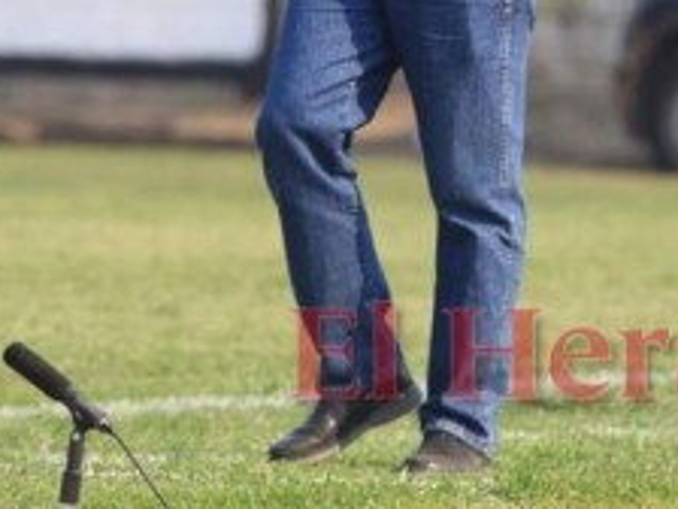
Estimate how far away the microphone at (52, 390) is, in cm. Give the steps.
Edges: (6, 345), (110, 432)
Physical span across the line of sight ≈ 21.4 cm
Apparent span = sqrt((110 - 6)^2 + (432 - 345)^2) = 136 px
Focal length ≈ 9800 px
Depth = focal length * physical span / apparent span = 9800 * 21.4 / 136 = 1542.1 cm
